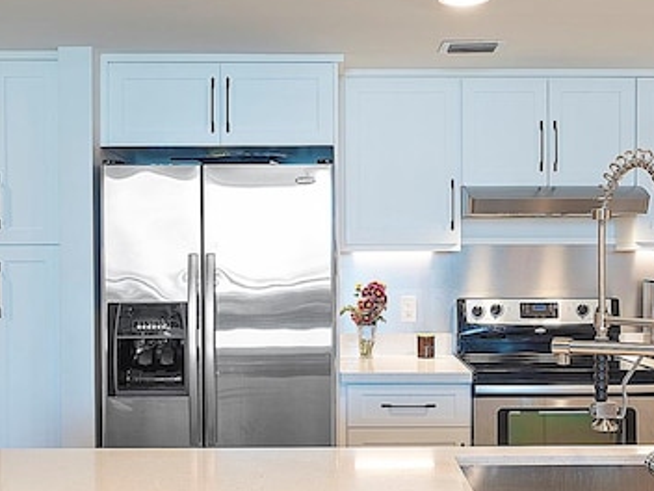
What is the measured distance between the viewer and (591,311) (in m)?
4.31

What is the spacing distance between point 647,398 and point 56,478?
2626mm

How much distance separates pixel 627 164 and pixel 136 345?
7.41ft

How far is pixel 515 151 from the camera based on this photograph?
4083mm

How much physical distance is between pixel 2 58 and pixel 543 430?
2.62m

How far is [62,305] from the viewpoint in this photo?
358cm

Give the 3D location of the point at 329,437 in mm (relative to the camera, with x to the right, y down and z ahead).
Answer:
(11, 752, 3585)

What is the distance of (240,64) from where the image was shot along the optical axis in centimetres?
373

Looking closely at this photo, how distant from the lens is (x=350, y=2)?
2974mm

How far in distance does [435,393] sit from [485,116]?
4.05 ft

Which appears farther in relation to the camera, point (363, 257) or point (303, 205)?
point (363, 257)

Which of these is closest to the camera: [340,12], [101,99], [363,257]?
[340,12]

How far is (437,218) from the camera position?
4073mm

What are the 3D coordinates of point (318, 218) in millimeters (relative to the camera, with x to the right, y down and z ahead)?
(-33, -104, 3583)

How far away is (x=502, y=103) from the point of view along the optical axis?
13.4 feet

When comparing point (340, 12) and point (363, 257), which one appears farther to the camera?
point (363, 257)

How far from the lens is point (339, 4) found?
300 cm

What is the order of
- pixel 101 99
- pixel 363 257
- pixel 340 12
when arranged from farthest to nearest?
pixel 363 257 > pixel 101 99 > pixel 340 12

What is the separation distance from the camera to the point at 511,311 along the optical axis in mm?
4325

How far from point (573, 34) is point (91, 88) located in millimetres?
1828

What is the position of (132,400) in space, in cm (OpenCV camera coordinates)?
(-75, 60, 354)

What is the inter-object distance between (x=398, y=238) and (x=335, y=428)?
917 millimetres
